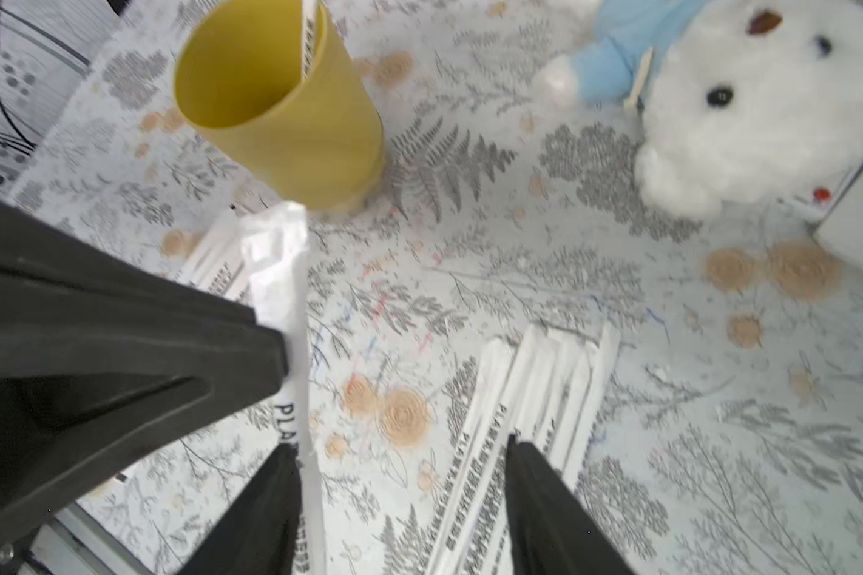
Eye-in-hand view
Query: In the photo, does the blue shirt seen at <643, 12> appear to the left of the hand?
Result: No
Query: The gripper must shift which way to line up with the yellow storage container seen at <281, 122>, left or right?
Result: Left, as far as I can tell.
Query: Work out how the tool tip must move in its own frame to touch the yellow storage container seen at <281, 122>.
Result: Move 0.076 m to the left, 0.033 m up and 0.186 m forward.
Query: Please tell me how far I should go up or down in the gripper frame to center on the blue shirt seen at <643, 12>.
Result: For the arm to point straight at the blue shirt seen at <643, 12>, its up/down shift in the tool frame is 0.089 m up.
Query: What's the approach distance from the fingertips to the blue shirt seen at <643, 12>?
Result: Approx. 0.257 m.
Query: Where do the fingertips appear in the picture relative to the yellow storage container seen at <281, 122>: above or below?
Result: The fingertips appear below the yellow storage container seen at <281, 122> in the picture.
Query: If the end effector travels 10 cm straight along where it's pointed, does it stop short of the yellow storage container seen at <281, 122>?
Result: Yes
